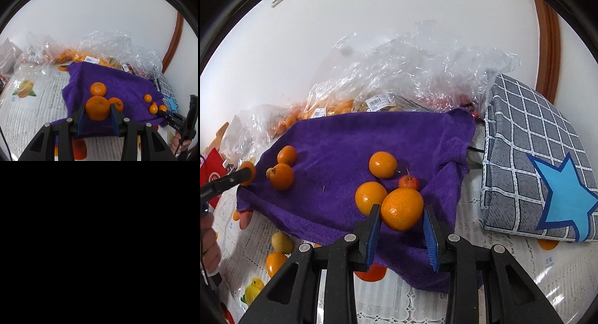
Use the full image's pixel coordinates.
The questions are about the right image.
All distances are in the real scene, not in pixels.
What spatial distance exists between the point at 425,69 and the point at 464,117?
13.0 cm

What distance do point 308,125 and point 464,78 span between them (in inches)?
12.69

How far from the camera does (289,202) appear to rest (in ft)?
0.555

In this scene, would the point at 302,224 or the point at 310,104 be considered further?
the point at 310,104

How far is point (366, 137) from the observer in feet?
0.835

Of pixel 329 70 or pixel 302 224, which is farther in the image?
pixel 329 70

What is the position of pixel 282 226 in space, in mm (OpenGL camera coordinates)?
(-144, -68, -133)

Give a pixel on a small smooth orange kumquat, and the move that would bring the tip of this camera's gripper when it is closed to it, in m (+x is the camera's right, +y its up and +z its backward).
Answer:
(402, 209), offset (-0.001, 0.010, 0.028)

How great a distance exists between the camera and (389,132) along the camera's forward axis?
24.8cm

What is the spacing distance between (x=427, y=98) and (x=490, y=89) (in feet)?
0.394

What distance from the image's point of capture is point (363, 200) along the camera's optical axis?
0.450ft

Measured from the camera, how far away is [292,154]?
0.220 m

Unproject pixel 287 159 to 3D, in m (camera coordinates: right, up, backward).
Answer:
(-0.199, 0.018, -0.212)

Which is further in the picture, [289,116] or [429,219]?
[289,116]

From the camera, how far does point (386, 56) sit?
281 millimetres

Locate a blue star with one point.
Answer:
[565,195]

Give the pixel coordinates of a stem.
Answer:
(408,171)

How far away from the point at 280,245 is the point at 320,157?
156mm

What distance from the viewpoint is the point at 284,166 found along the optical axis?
18.0 centimetres

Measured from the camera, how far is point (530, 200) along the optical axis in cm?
12.0
